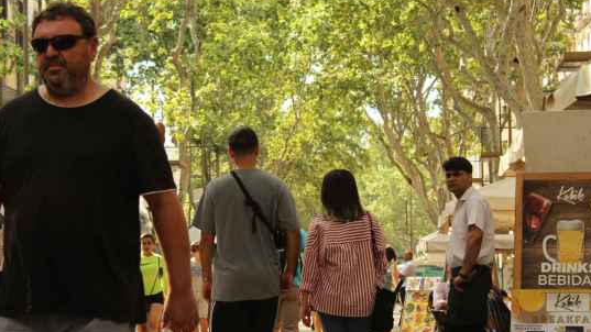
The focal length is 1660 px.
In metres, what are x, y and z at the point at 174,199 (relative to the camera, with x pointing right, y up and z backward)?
(-0.38, -0.11, -5.25)

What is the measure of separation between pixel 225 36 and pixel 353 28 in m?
14.8

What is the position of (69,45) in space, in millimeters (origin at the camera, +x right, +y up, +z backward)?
(-701, 375, -5153)

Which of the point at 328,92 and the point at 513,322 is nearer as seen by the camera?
the point at 513,322

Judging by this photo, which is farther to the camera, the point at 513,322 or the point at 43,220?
the point at 513,322

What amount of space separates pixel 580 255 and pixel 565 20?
2852 centimetres

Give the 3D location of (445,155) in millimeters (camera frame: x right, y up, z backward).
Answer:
(4376, 306, -48579)

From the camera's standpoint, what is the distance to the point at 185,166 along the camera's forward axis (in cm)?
4432

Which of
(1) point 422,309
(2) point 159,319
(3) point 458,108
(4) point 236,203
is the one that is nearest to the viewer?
(4) point 236,203

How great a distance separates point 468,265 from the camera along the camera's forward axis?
1072cm

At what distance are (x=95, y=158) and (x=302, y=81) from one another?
49.6m

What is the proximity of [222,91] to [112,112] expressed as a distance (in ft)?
161

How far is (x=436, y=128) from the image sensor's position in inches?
2527

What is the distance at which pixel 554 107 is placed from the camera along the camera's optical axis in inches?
522

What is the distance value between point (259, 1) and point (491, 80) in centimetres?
2766

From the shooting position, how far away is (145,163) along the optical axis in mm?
5183

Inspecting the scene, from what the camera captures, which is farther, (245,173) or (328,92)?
(328,92)

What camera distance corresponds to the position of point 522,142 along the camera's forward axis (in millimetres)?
11697

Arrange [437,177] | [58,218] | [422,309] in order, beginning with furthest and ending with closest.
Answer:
1. [437,177]
2. [422,309]
3. [58,218]

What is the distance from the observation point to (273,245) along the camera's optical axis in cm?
969

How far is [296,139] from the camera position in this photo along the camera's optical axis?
192ft

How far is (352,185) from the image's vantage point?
31.8 feet

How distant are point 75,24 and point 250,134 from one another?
466 centimetres
